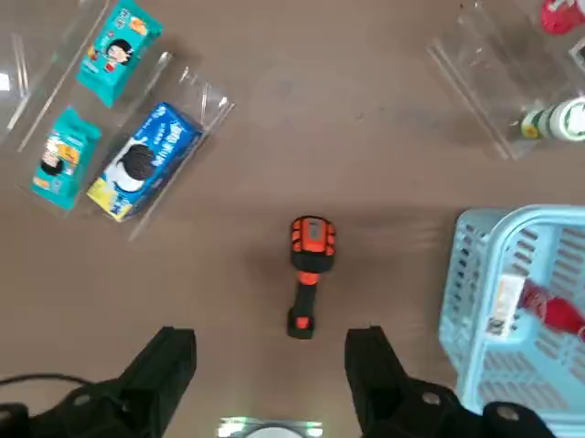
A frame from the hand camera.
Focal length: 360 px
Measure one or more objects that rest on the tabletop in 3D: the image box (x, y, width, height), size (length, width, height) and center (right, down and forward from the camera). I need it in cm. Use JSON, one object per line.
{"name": "orange black toy drill", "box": [287, 216, 49, 123], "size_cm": [19.0, 7.0, 9.0], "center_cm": [1.9, 9.4, 57.9]}

